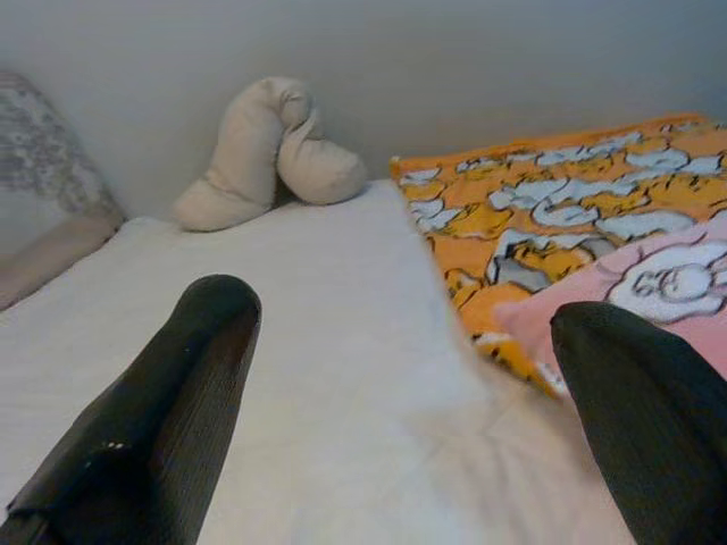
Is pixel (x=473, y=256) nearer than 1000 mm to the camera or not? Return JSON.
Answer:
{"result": true}
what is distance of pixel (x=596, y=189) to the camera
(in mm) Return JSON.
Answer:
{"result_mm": 857}
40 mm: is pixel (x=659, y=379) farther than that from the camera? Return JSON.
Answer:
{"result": true}
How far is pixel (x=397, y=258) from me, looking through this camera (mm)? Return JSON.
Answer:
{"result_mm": 767}
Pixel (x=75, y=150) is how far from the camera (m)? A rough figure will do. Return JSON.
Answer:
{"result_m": 1.23}
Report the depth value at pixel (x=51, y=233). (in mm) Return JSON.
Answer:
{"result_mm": 1081}
